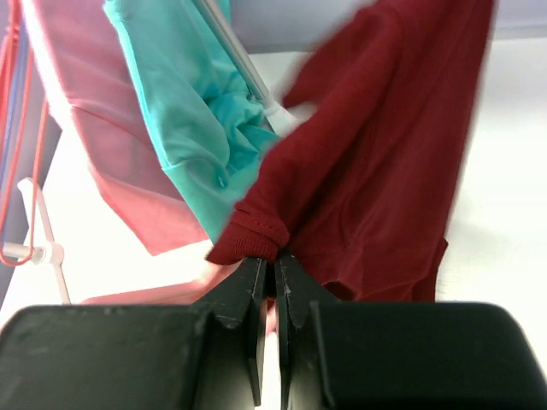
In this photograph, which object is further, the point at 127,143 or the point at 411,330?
the point at 127,143

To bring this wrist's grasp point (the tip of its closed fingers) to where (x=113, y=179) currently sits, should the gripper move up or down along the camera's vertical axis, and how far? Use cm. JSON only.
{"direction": "up", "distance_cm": 4.1}

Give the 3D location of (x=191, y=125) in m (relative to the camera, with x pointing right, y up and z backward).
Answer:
(-0.076, 0.075, -0.327)

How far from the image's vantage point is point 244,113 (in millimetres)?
514

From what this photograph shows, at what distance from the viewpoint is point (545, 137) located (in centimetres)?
45.0

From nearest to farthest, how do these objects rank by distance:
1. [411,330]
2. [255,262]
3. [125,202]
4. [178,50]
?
[411,330]
[255,262]
[125,202]
[178,50]

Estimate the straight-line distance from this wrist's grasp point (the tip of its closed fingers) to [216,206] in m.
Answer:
0.193

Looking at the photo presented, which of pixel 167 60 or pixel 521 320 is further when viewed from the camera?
pixel 167 60

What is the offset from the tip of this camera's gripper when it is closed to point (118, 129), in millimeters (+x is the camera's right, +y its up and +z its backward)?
(-140, 89, -159)

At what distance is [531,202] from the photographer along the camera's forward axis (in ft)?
1.422

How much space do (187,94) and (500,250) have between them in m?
0.425

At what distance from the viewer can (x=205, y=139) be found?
1.159ft

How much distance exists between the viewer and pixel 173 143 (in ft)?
0.950

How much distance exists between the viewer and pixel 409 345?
0.031 meters

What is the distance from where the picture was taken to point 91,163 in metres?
0.260

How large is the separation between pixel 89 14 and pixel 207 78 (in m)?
0.207

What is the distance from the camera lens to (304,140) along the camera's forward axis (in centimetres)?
14.7

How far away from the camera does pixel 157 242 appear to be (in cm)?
35.4

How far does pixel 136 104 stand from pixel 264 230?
0.920ft

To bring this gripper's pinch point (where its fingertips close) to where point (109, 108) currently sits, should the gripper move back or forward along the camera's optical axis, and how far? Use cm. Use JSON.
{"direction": "forward", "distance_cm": 14.7}

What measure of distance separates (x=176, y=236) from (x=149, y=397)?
33.7 centimetres

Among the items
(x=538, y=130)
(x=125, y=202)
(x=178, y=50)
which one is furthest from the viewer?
(x=538, y=130)

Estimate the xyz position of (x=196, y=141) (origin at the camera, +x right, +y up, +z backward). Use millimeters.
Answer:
(-73, 61, -330)

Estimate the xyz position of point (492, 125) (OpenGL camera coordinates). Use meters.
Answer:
(0.317, 0.112, -0.475)

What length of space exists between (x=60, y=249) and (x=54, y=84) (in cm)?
48.4

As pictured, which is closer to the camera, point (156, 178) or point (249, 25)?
point (156, 178)

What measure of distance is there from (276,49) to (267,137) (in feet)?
0.673
